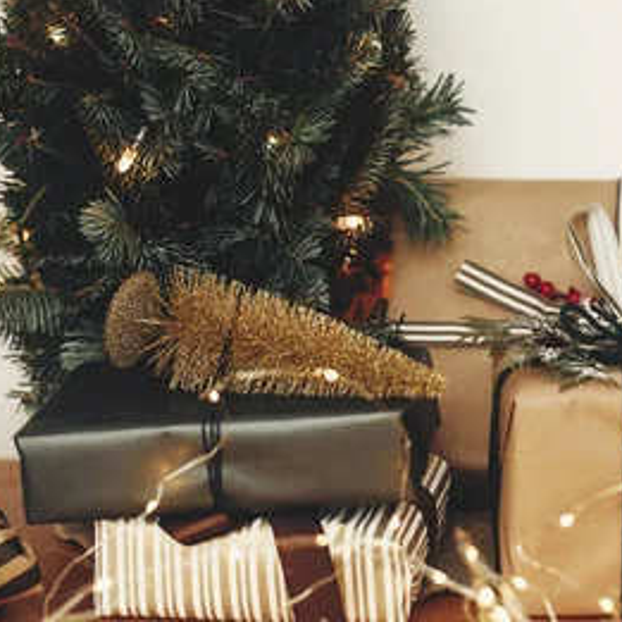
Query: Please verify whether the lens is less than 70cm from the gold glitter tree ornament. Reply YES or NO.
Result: NO
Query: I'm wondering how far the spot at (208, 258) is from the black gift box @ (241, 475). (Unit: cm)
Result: 18.7cm
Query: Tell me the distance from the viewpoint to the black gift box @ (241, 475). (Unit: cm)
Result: 98.2cm
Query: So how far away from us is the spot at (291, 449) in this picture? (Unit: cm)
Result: 97.8cm
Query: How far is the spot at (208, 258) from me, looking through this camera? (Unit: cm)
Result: 111.0cm
